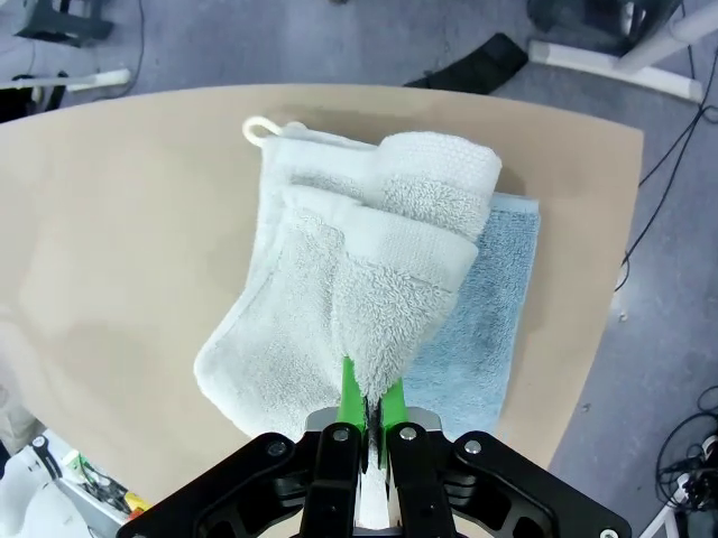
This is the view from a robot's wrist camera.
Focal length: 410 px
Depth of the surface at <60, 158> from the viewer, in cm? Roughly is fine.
Close to 36 cm.
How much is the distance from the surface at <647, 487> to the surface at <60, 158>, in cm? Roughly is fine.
About 193 cm.
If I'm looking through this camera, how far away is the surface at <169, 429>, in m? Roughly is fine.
Around 0.43 m.
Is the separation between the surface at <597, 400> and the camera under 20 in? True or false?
false
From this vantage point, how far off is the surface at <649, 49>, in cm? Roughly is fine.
About 57 cm.
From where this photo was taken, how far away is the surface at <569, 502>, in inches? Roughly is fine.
Its depth is about 3 in.
